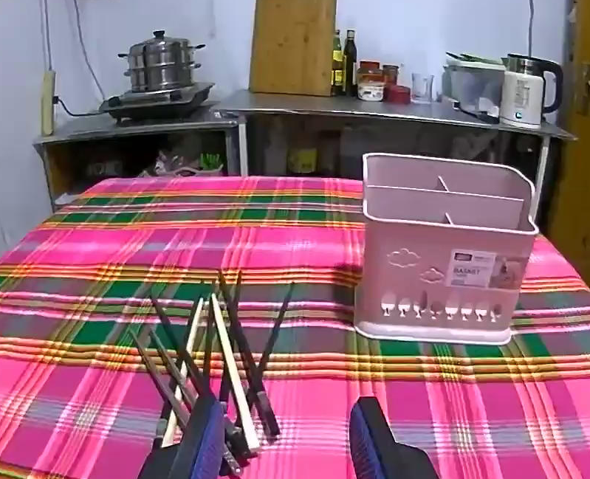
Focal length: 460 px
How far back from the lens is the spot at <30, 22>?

126 cm

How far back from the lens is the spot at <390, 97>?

163 cm

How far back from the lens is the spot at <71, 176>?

160 cm

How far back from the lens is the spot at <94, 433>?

28 cm

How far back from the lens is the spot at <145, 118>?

144 cm

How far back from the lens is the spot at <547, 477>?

24 cm

